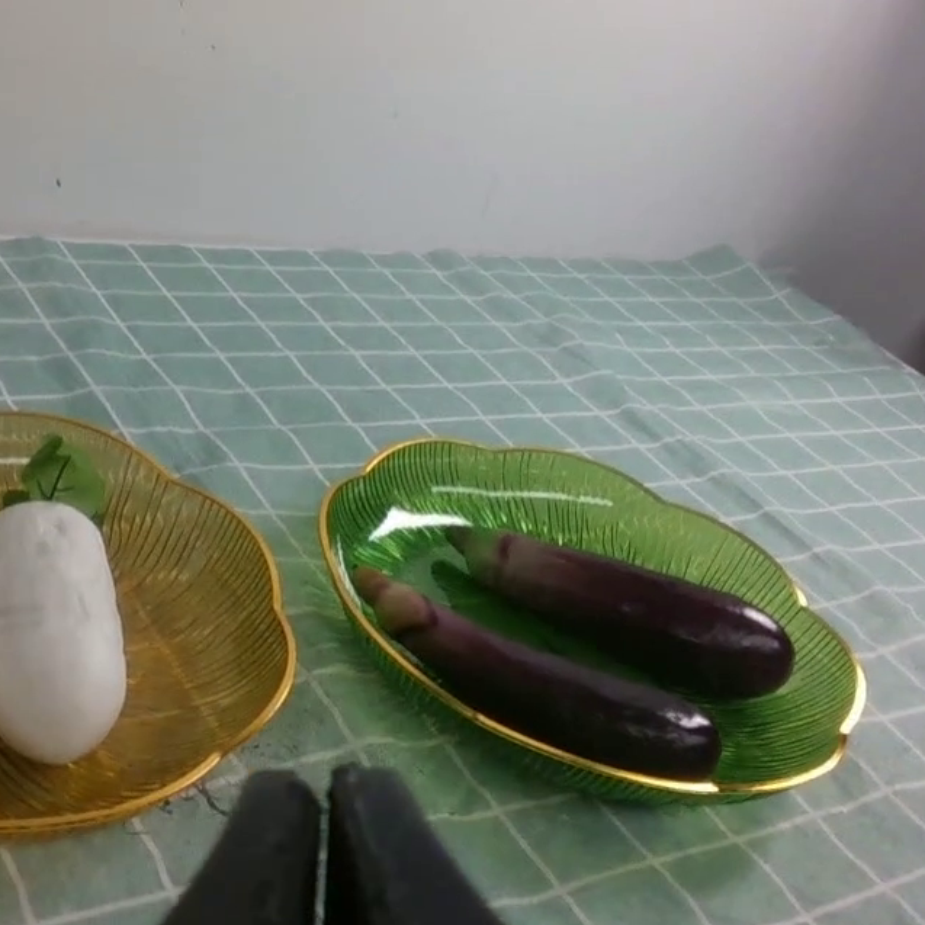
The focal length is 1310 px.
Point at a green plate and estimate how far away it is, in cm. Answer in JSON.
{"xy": [433, 484], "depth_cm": 67.3}
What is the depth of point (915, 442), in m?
1.035
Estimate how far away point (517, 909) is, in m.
0.495
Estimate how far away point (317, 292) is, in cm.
94.5
